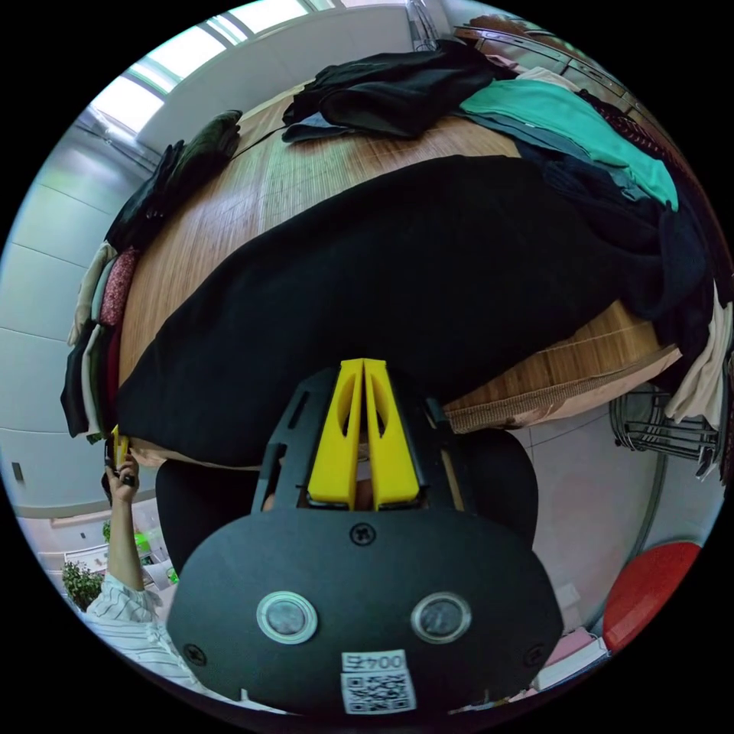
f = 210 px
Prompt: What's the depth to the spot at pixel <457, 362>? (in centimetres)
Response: Approximately 17.1 cm.

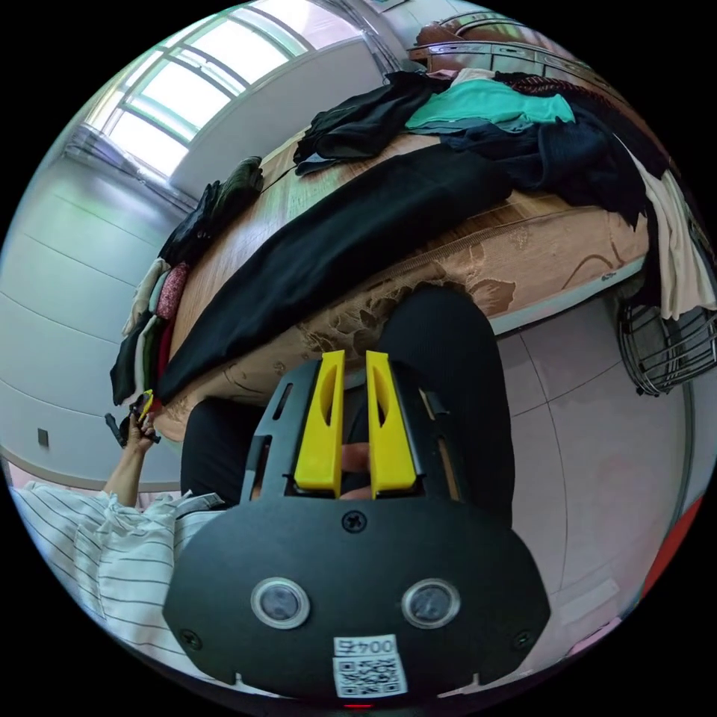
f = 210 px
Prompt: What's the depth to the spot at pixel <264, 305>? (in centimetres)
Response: Approximately 38.1 cm.

